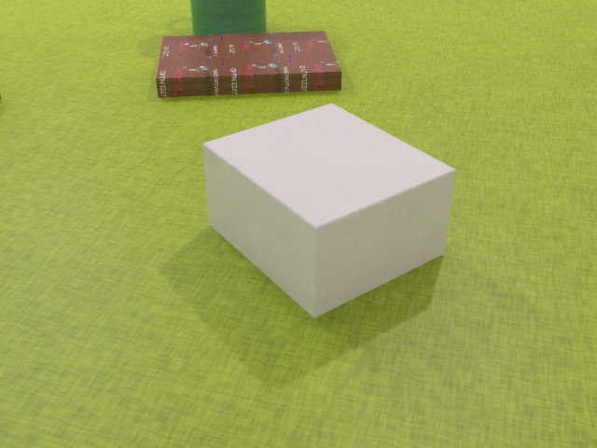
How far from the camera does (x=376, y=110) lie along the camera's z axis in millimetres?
670

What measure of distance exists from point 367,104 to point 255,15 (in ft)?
0.73

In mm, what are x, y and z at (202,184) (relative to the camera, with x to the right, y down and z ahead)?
(-76, -32, 554)

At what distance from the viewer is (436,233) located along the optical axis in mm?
458

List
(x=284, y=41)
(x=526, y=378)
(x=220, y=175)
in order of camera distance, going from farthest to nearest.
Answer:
1. (x=284, y=41)
2. (x=220, y=175)
3. (x=526, y=378)

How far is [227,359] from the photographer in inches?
15.46

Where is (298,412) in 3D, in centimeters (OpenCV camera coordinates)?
(0.0, 9.8, 36.1)

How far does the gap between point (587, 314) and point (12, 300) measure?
356 mm

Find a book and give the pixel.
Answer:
(246,64)

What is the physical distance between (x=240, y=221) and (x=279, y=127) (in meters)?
0.08

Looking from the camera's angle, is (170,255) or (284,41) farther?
(284,41)

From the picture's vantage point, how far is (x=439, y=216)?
0.45 meters

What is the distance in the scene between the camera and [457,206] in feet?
1.73

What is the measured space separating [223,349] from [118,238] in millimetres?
140

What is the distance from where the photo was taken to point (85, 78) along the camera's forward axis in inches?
28.96

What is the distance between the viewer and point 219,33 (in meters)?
0.82

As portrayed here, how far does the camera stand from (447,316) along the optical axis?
423 millimetres

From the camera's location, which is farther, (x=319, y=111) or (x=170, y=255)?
(x=319, y=111)
